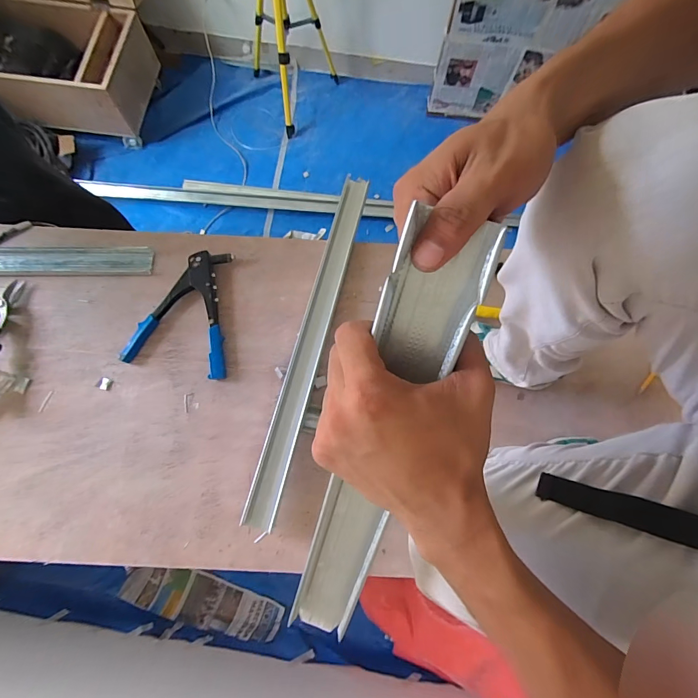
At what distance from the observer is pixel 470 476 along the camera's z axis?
0.201 meters

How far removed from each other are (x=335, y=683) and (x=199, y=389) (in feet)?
3.153

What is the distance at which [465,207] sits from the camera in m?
0.180

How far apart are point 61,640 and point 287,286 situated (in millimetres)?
1118

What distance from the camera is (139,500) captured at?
622 mm

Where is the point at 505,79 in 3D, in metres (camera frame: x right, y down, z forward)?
(0.636, -1.098, 1.526)

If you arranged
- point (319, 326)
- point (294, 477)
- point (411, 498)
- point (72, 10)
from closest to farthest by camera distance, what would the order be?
point (411, 498) → point (294, 477) → point (319, 326) → point (72, 10)

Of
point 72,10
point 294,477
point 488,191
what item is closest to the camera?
point 488,191

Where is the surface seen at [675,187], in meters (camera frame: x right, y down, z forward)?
(0.171, -0.084, 0.196)

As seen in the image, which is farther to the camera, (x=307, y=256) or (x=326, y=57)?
(x=326, y=57)

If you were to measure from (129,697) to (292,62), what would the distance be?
229.3 cm

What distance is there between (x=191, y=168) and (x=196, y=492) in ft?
4.970

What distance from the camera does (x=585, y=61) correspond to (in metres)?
0.222

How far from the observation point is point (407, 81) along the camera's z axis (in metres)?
1.761

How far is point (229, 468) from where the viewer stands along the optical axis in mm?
640

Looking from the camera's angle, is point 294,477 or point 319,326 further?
point 319,326

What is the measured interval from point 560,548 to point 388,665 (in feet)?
3.788

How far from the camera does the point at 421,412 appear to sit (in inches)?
7.57

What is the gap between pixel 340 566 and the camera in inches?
12.75

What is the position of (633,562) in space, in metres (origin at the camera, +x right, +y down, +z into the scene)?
(0.198, 0.149, 0.262)

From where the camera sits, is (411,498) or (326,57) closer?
(411,498)

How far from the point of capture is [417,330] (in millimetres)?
223

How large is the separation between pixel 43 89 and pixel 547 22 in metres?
1.835
